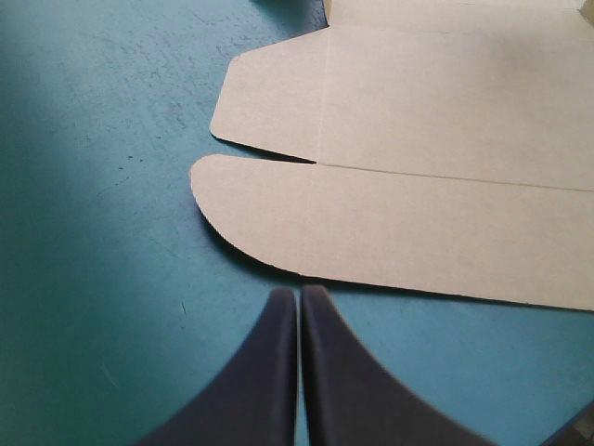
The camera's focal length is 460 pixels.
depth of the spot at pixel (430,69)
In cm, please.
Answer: 44.2
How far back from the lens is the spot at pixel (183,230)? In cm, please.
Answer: 33.0
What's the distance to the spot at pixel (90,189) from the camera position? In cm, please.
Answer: 35.7
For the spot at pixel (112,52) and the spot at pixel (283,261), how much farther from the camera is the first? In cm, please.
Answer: 15.7
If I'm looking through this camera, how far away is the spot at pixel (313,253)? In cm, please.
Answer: 31.7
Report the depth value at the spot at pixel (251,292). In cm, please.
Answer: 30.0
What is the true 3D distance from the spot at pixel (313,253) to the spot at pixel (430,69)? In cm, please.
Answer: 23.6
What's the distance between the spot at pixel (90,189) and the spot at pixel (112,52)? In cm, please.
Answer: 18.3
